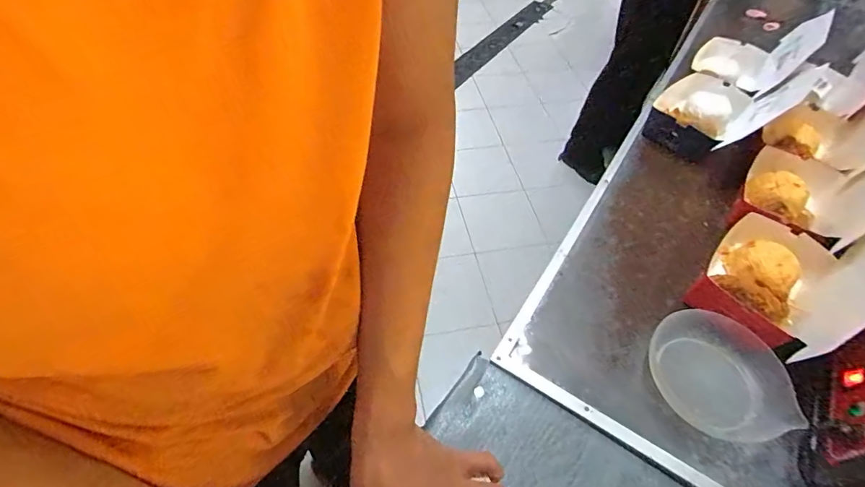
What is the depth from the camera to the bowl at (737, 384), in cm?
53.0
